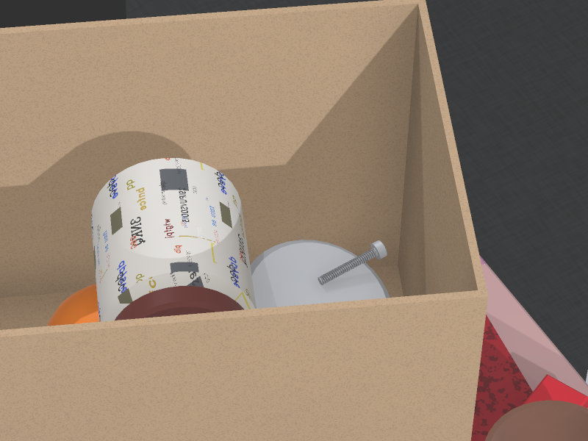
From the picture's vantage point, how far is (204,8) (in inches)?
114.14

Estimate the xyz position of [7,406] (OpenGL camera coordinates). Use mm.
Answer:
(-138, -90, -1322)

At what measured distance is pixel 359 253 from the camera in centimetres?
157.9

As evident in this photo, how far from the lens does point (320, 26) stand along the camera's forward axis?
1430 millimetres

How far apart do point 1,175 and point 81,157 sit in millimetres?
45

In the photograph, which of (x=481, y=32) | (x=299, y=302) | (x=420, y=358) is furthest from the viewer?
(x=481, y=32)

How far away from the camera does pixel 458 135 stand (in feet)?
9.156

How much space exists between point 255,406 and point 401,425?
0.259 feet

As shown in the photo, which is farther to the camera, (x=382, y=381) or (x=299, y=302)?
(x=299, y=302)

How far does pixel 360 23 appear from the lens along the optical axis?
1432 millimetres

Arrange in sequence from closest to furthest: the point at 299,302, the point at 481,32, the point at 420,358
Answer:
the point at 420,358 < the point at 299,302 < the point at 481,32

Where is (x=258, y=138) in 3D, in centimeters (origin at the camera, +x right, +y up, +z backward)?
(-1.9, 4.5, -149.2)

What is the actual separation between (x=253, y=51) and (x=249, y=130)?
62mm

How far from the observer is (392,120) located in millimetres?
1493

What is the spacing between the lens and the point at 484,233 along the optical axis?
270.8 cm

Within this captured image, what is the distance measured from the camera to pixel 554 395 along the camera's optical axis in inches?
59.20

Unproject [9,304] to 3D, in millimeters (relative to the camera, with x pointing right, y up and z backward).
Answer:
(-163, -48, -1568)

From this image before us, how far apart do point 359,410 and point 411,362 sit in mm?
44

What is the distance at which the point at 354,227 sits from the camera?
1.560 meters

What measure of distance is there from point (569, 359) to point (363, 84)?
118.2 cm

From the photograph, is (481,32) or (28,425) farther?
(481,32)

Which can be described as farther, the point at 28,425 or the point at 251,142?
the point at 251,142
